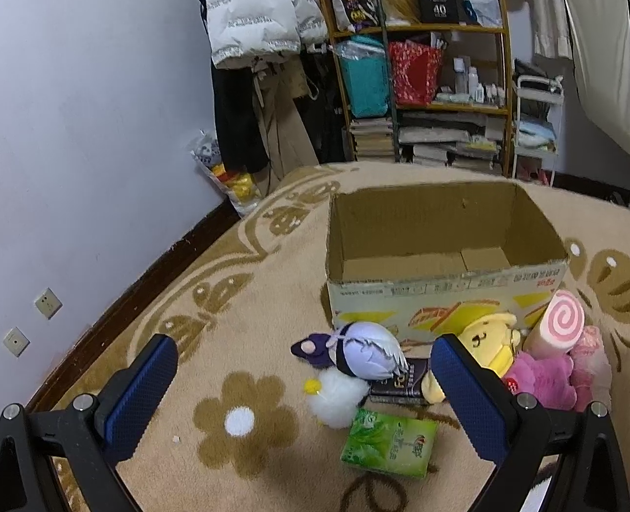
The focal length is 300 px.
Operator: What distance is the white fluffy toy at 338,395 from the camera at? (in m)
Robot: 0.245 metres.
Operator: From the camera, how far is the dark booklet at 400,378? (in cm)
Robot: 26.7 centimetres.
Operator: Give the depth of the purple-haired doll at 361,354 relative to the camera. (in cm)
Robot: 23.8 centimetres.
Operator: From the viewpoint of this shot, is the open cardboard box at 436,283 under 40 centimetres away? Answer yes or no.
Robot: Yes.
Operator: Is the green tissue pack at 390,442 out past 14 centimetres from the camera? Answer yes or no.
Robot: Yes.
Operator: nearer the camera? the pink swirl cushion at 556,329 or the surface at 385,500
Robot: The surface at 385,500.
